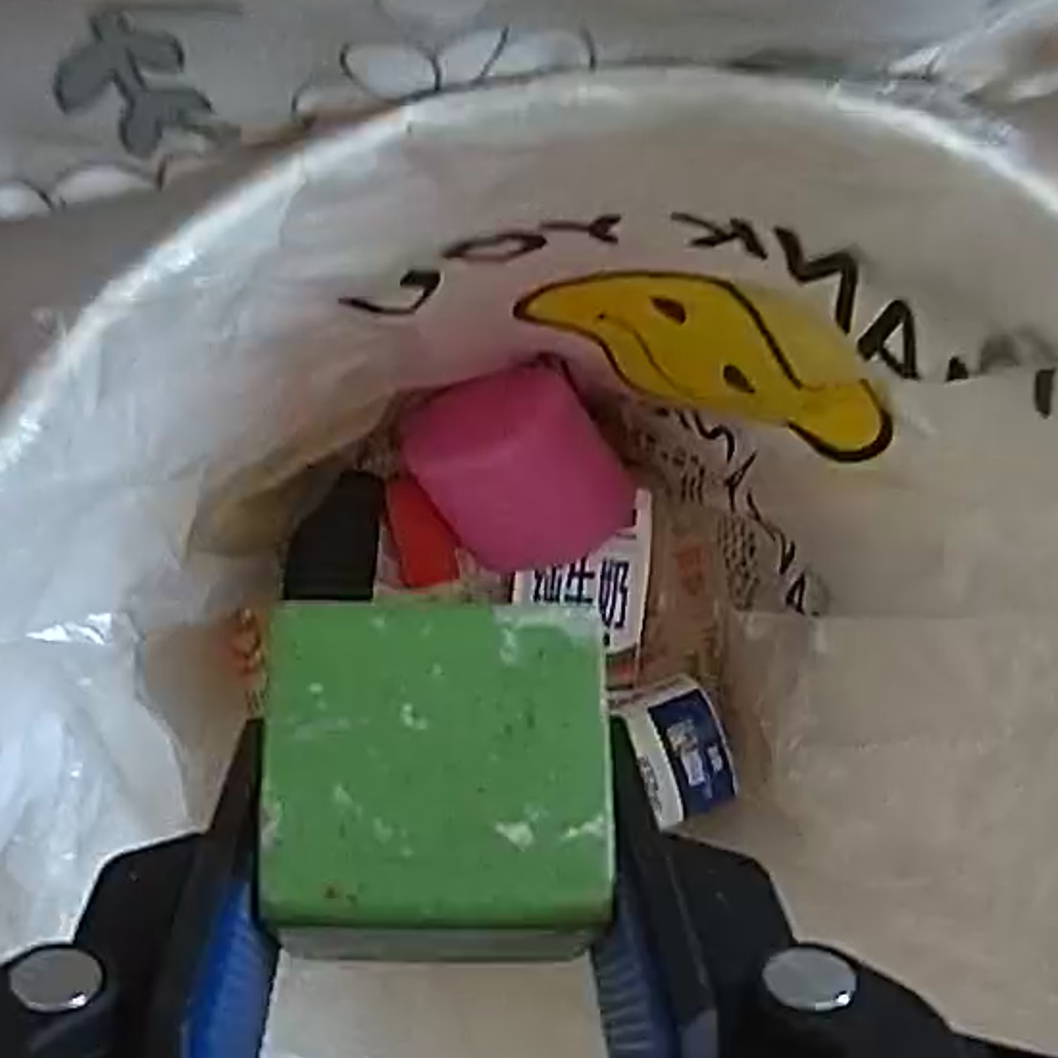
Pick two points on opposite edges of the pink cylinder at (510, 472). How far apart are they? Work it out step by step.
Physical size: about 6.1 cm
Edge pixels: (441, 516), (594, 421)
Apparent size = sqrt((594 - 441)^2 + (516 - 421)^2) = 180 px
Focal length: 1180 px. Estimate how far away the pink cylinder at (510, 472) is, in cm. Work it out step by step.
Distance = focal length * physical size / apparent size = 1180 * 6.1 / 180 = 40.0 cm
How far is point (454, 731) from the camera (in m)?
0.096
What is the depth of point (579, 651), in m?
0.098
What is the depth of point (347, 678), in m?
0.099
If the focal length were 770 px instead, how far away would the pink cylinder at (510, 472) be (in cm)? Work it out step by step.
Distance = focal length * physical size / apparent size = 770 * 6.1 / 180 = 26.1 cm
